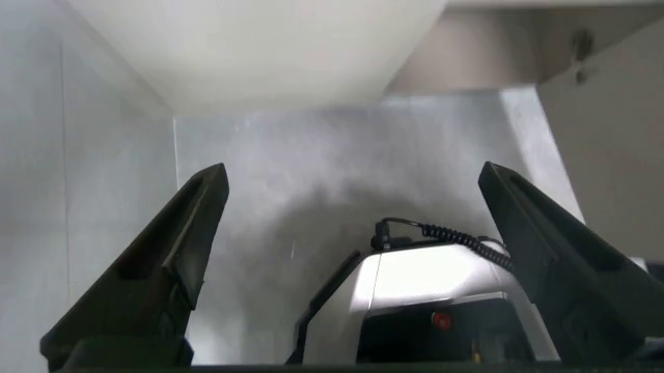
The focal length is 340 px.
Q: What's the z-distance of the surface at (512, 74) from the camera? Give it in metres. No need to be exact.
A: About 0.72 metres.
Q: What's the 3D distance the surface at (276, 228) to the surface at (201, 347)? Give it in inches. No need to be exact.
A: About 12 inches.
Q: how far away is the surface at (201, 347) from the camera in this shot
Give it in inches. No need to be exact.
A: About 28 inches.
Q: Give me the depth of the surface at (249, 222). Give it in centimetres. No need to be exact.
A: About 75 centimetres.
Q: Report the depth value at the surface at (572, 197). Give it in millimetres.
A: About 867 millimetres.
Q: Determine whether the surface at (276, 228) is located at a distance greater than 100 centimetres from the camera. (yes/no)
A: No.
